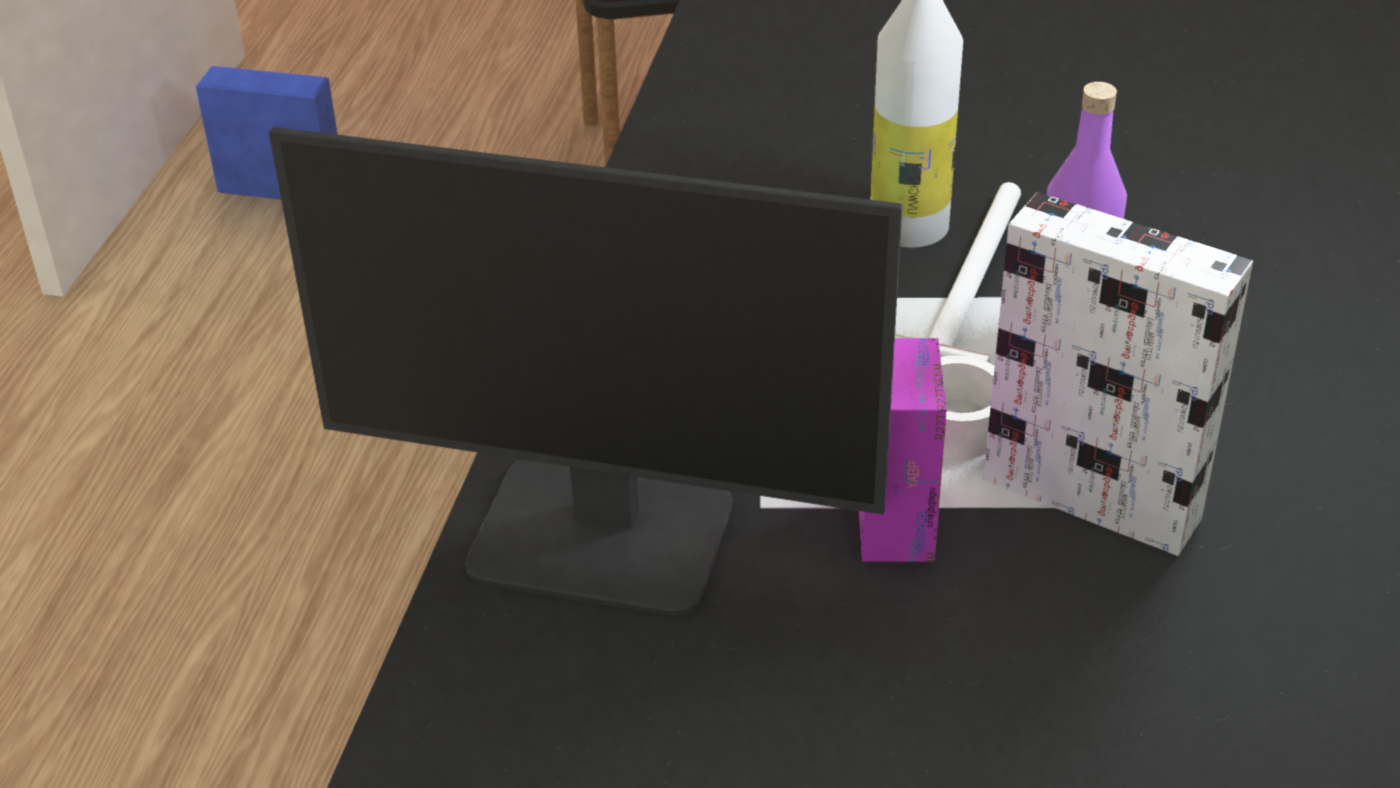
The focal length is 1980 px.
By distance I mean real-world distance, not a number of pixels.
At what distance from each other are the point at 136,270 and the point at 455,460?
2.504 feet

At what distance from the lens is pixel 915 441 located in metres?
1.70

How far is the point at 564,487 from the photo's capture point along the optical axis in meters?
1.86

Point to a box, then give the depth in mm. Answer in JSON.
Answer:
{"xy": [911, 458], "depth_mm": 1713}

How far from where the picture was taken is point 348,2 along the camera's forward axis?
4.03m

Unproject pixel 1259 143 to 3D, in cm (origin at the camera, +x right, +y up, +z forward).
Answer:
(65.4, 29.3, 231.3)

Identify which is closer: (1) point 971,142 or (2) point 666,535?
(2) point 666,535

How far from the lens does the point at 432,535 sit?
9.278 feet

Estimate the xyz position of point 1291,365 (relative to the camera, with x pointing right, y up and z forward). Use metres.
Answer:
(0.598, 0.029, 2.000)

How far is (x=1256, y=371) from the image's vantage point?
78.48 inches

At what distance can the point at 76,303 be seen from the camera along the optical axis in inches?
128.57

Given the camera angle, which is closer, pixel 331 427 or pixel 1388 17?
pixel 331 427

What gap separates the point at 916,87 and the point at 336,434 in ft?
4.24

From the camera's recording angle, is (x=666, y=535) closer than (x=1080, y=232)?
No

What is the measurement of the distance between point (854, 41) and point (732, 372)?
97.0cm

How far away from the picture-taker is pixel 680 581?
5.799 ft

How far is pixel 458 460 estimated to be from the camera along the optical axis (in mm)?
2950

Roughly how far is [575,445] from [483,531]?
5.41 inches
